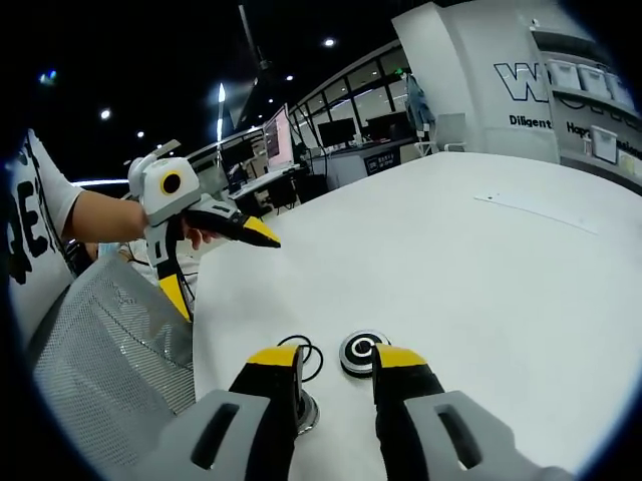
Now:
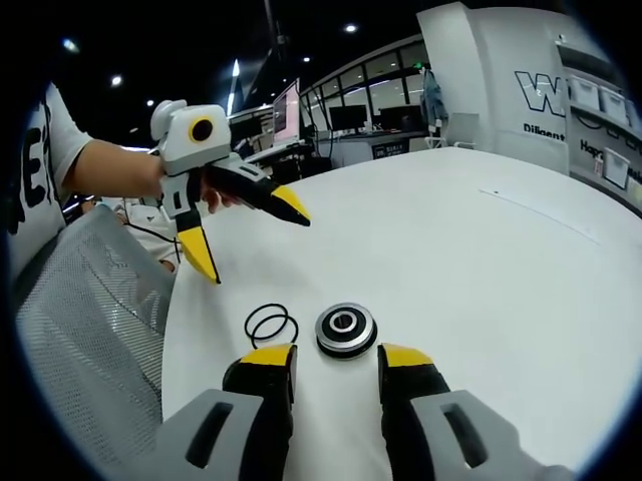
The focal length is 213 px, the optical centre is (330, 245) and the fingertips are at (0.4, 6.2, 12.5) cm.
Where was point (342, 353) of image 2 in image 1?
[363, 374]
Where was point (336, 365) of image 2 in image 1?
[358, 384]
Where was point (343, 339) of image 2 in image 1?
[364, 362]
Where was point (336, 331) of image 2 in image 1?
[358, 356]
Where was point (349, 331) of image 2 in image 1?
[369, 355]
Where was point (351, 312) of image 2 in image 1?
[369, 338]
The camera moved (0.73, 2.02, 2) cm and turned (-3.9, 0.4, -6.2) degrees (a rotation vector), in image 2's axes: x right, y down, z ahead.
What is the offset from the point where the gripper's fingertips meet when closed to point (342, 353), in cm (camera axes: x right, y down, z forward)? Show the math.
In image 1: (363, 374)
Lens distortion: too large to triangulate
Estimated depth ≈ 13.1 cm
Right of the camera ≈ 0.8 cm
Down from the camera ≈ 7.4 cm
Offset = (right, down, depth) − fingertips = (0.8, 7.4, 13.1) − (0.4, 6.2, 12.5) = (0.4, 1.2, 0.6) cm
Between the fingers? maybe
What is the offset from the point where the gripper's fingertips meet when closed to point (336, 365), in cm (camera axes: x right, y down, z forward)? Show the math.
In image 1: (358, 384)
Lens distortion: too large to triangulate
Estimated depth ≈ 13.2 cm
Right of the camera ≈ 0.5 cm
Down from the camera ≈ 8.4 cm
Offset = (right, down, depth) − fingertips = (0.5, 8.4, 13.2) − (0.4, 6.2, 12.5) = (0.1, 2.2, 0.7) cm
Between the fingers? no
